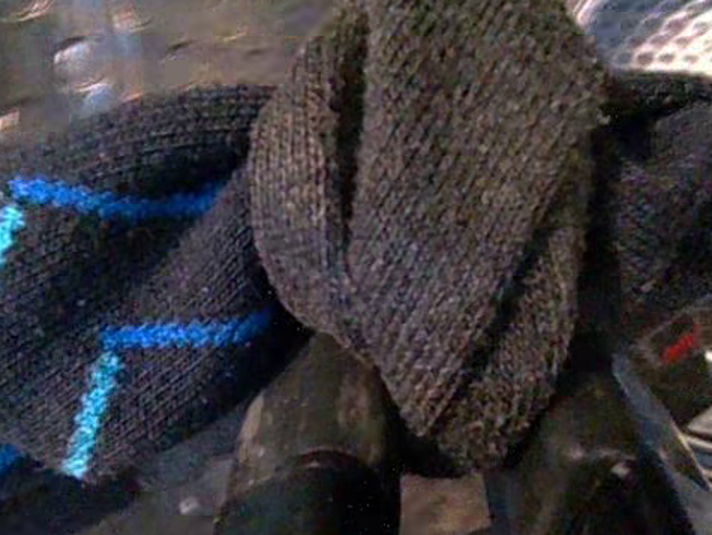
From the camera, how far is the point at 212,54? 0.331 m
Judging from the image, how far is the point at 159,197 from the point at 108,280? 0.010 m
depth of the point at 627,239 0.067 m
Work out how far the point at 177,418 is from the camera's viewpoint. 0.061 m
